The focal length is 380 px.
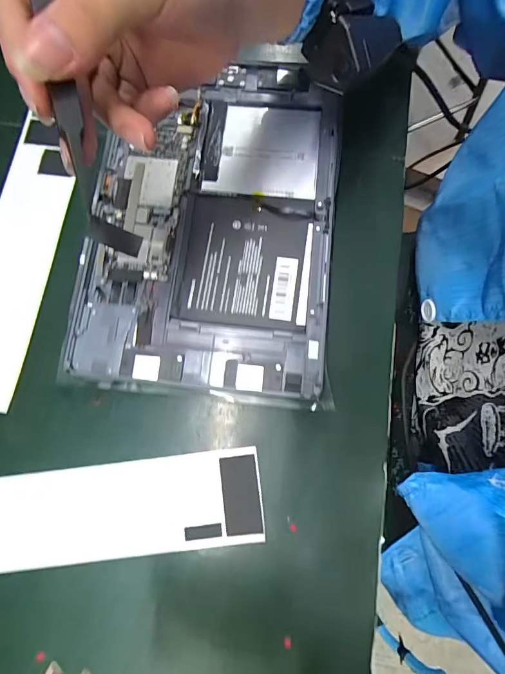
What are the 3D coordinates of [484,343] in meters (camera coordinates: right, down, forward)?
(0.179, 0.005, 0.295)

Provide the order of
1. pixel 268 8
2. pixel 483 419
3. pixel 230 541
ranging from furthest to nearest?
pixel 483 419
pixel 230 541
pixel 268 8

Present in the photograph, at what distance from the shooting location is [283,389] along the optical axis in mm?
240

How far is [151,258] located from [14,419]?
0.490ft

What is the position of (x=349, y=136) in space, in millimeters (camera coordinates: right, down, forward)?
(82, -169, 322)

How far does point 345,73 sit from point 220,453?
0.24 meters

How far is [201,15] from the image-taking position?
0.555ft

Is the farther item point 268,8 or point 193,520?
point 193,520

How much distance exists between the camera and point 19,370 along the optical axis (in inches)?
10.75

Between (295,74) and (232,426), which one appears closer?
(232,426)

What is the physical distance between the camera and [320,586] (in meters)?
0.24

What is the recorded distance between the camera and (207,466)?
25.7 cm

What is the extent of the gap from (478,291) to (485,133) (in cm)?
11.0

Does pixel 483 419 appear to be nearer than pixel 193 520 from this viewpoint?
No

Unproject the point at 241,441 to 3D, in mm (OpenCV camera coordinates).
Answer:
(-7, 71, 260)

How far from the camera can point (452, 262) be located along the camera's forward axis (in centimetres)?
30.9

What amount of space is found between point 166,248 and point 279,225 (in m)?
0.08

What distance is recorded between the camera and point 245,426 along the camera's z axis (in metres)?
0.26

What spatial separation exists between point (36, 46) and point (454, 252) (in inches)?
11.60

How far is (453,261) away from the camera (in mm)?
308

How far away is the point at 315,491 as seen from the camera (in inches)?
9.89

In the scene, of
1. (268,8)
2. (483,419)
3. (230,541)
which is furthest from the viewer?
(483,419)

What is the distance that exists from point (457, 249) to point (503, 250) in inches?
2.35
